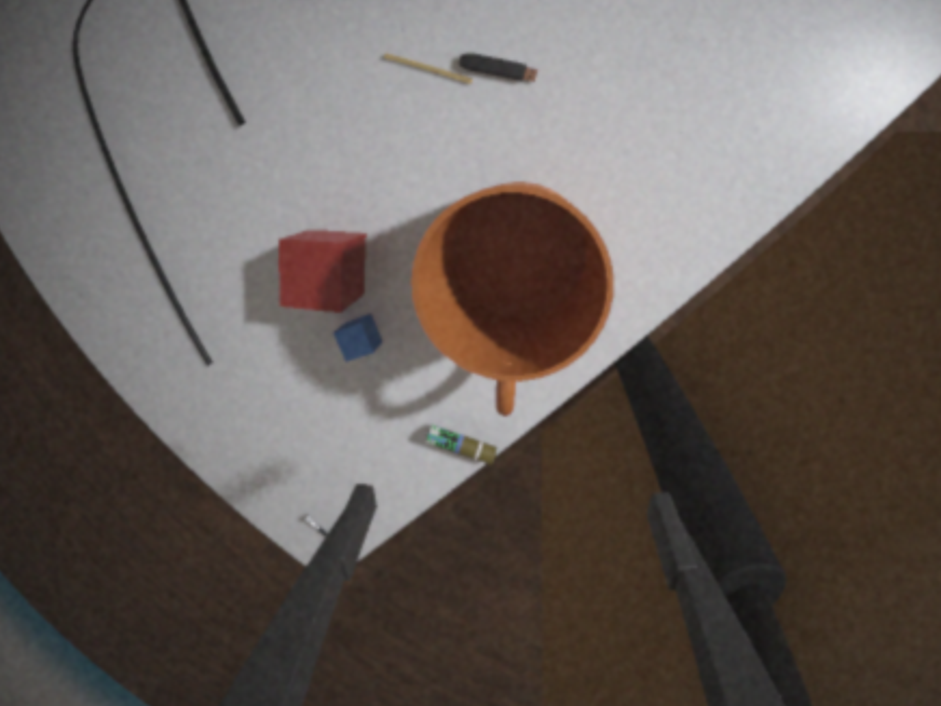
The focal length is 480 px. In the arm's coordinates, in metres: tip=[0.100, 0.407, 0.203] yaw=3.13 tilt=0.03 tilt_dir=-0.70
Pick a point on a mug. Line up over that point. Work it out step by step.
Mug: at (512, 286)
Where the gripper would land: (524, 326)
Offset right in the picture: about -0.008 m
Offset up in the picture: about 0.027 m
Picture right, in the arm's axes = (cos(yaw), sin(yaw)) = (cos(3.13), sin(3.13)) = (-1.000, 0.012)
Picture up, in the arm's axes = (-sin(yaw), cos(yaw)) = (-0.012, -1.000)
Move = offset right * picture right + offset up * picture up = -0.008 * (-1.000, 0.012) + 0.027 * (-0.012, -1.000) = (0.008, -0.027) m
Goal = tip + move = (0.100, 0.407) + (0.008, -0.027) = (0.108, 0.380) m
Distance to move = sqrt(0.008^2 + (-0.027)^2) = 0.028 m
Already lined up (within 0.02 m)? 0.028 >= 0.02, so no
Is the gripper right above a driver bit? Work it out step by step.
Driver bit: at (430, 68)
Where the gripper would land: (524, 326)
Offset right in the picture: about -0.062 m
Offset up in the picture: about 0.163 m
Picture right, in the arm's axes = (cos(yaw), sin(yaw)) = (cos(3.13), sin(3.13)) = (-1.000, 0.012)
Picture up, in the arm's axes = (-sin(yaw), cos(yaw)) = (-0.012, -1.000)
Move = offset right * picture right + offset up * picture up = -0.062 * (-1.000, 0.012) + 0.163 * (-0.012, -1.000) = (0.060, -0.164) m
Goal = tip + move = (0.100, 0.407) + (0.060, -0.164) = (0.160, 0.243) m
Distance to move = sqrt(0.060^2 + (-0.164)^2) = 0.175 m
Lined up (within 0.02 m)? 0.175 >= 0.02, so no
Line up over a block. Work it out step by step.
Block: at (359, 337)
Where the gripper would land: (524, 326)
Offset right in the picture: about -0.105 m
Offset up in the picture: about -0.004 m
Picture right, in the arm's axes = (cos(yaw), sin(yaw)) = (cos(3.13), sin(3.13)) = (-1.000, 0.012)
Picture up, in the arm's axes = (-sin(yaw), cos(yaw)) = (-0.012, -1.000)
Move = offset right * picture right + offset up * picture up = -0.105 * (-1.000, 0.012) + (-0.004) * (-0.012, -1.000) = (0.105, 0.003) m
Goal = tip + move = (0.100, 0.407) + (0.105, 0.003) = (0.205, 0.410) m
Distance to move = sqrt(0.105^2 + 0.003^2) = 0.105 m
Already lined up (within 0.02 m)? 0.105 >= 0.02, so no
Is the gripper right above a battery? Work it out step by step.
Battery: at (460, 443)
Where the gripper would land: (524, 326)
Offset right in the picture: about -0.042 m
Offset up in the picture: about -0.083 m
Picture right, in the arm's axes = (cos(yaw), sin(yaw)) = (cos(3.13), sin(3.13)) = (-1.000, 0.012)
Picture up, in the arm's axes = (-sin(yaw), cos(yaw)) = (-0.012, -1.000)
Move = offset right * picture right + offset up * picture up = -0.042 * (-1.000, 0.012) + (-0.083) * (-0.012, -1.000) = (0.043, 0.082) m
Goal = tip + move = (0.100, 0.407) + (0.043, 0.082) = (0.143, 0.489) m
Distance to move = sqrt(0.043^2 + 0.082^2) = 0.093 m
Lined up (within 0.02 m)? 0.093 >= 0.02, so no
